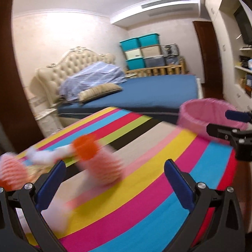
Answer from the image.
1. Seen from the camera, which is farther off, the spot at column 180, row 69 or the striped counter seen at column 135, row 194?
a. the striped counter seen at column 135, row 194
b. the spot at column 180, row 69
b. the spot at column 180, row 69
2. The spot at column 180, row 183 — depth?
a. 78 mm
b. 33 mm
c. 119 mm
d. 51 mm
a. 78 mm
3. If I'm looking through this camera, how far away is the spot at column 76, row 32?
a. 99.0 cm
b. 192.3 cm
b. 192.3 cm
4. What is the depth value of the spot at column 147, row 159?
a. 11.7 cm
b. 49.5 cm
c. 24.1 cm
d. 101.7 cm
c. 24.1 cm
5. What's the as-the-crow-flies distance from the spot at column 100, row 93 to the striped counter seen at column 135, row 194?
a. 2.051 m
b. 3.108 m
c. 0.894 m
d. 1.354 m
d. 1.354 m
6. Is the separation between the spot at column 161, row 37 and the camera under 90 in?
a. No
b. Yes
a. No
